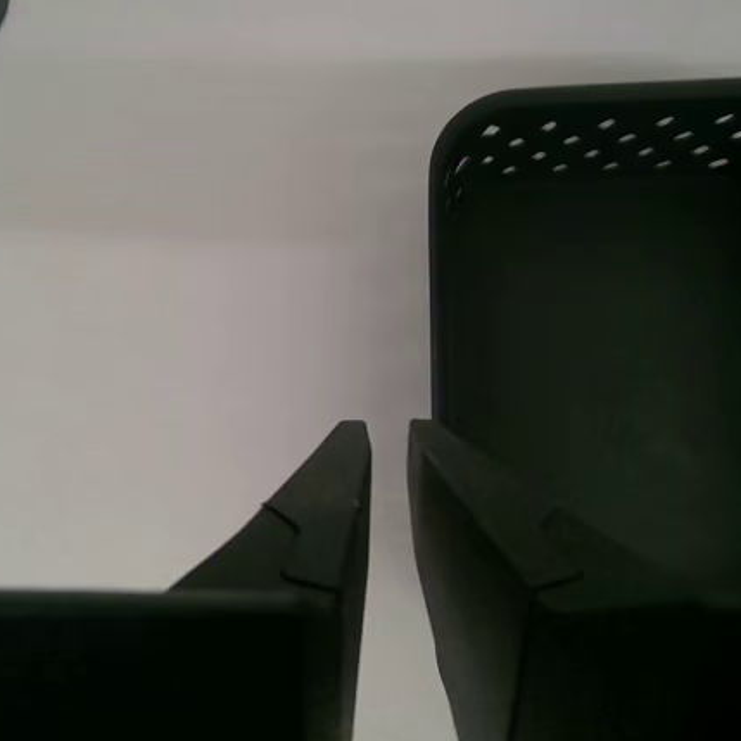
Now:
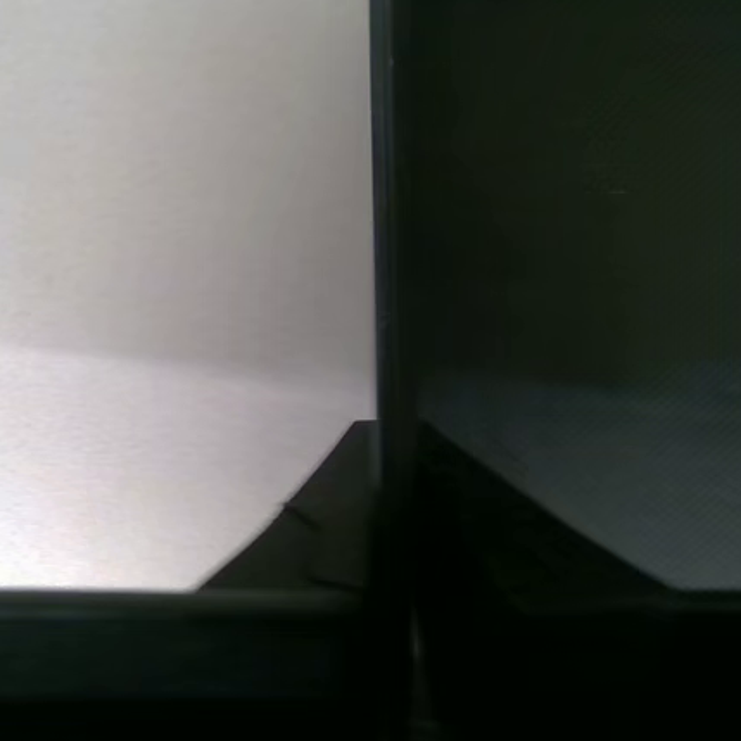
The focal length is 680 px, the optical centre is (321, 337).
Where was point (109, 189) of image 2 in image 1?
[298, 319]
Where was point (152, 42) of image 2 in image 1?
[321, 249]
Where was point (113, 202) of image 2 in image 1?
[300, 326]
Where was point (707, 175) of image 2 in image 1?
[602, 307]
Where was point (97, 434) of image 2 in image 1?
[288, 447]
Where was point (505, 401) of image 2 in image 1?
[507, 426]
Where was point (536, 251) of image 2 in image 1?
[518, 347]
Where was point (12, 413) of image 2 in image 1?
[242, 436]
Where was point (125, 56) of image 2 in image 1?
[308, 256]
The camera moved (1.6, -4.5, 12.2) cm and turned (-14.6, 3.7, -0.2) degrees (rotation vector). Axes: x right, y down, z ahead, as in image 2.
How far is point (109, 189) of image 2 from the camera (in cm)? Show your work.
Match in image 1: (298, 319)
Lens distortion: small
Without the rotation = (298, 319) rotated by (14.6, -3.7, 0.2) degrees = (252, 140)
Parallax in x = 252 − 109 = 143 px
Pixels from centre = 252 − 321 = -69 px
Depth = (focal length × move right − pixels from centre × move ahead) ÷ parallax = (680 × 1.6 − (-69) × 12.2) ÷ 143 = (1088 − (-841.8)) ÷ 143 = 1929.8 ÷ 143 = 13.5 cm
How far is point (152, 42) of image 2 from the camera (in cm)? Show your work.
Match in image 1: (321, 249)
Lens distortion: small
Without the rotation = (321, 249) rotated by (14.6, -3.7, 0.2) degrees = (276, 62)
Parallax in x = 276 − 152 = 124 px
Pixels from centre = 276 − 321 = -45 px
Depth = (focal length × move right − pixels from centre × move ahead) ÷ parallax = (680 × 1.6 − (-45) × 12.2) ÷ 124 = (1088 − (-549)) ÷ 124 = 1637 ÷ 124 = 13.2 cm
